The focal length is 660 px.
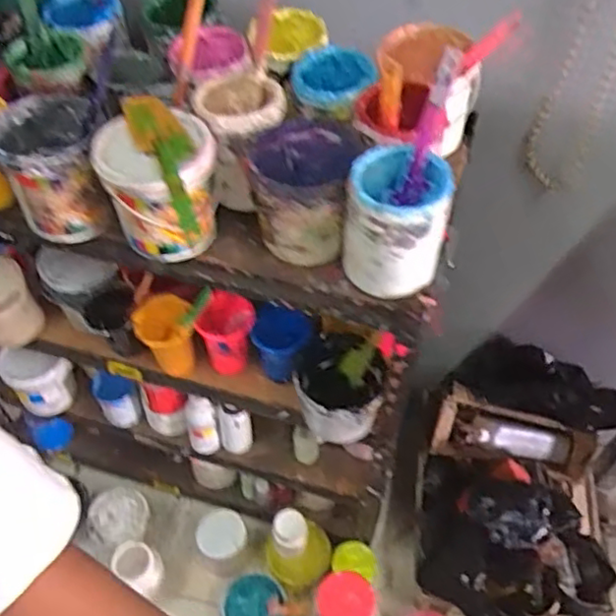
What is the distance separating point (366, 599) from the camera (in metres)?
1.119

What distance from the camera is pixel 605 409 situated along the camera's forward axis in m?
1.263

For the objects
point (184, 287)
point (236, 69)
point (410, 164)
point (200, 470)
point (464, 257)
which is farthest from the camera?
point (200, 470)

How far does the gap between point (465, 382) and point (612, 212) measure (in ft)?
1.602

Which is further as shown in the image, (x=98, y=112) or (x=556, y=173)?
(x=556, y=173)

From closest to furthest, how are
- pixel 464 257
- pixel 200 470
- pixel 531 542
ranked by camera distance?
pixel 531 542
pixel 464 257
pixel 200 470

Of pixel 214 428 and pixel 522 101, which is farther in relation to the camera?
pixel 214 428

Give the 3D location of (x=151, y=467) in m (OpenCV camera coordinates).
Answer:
(-0.347, 0.353, 1.450)

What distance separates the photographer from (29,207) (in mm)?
766

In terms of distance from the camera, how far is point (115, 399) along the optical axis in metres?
1.214

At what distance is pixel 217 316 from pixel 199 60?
0.357 m

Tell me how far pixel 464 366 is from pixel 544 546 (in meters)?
0.406

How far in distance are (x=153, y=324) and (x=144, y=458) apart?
0.554 meters

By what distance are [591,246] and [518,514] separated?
485 mm

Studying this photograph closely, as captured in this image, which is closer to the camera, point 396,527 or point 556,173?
point 556,173

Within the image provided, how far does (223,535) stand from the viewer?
1.284m

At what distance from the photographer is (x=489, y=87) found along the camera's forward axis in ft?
3.010

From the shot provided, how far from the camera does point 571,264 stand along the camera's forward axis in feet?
3.985

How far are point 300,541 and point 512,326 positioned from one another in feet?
1.976

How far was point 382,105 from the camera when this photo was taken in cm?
68.3

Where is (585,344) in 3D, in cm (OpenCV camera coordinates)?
(55.2, 7.3, 131.6)

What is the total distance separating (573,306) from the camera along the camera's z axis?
1.275 m

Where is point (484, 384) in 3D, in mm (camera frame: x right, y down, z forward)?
(376, 162, 1406)
